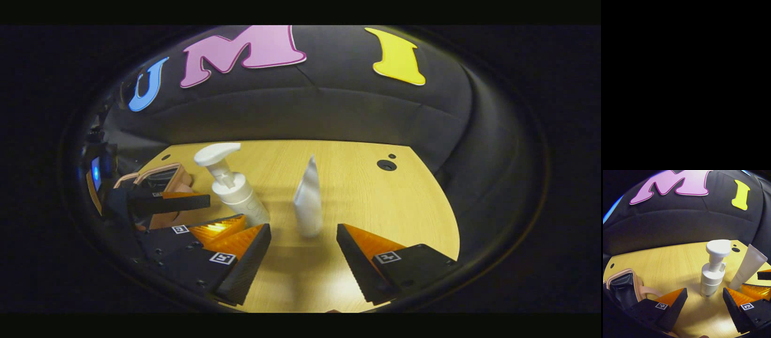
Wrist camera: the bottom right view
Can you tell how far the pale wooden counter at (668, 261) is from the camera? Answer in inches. 13.8 inches
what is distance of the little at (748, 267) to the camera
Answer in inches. 4.7 inches
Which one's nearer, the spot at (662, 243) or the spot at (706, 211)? the spot at (706, 211)
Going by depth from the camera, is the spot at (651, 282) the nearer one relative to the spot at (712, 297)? nope
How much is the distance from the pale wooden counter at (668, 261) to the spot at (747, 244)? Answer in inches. 28.0 inches
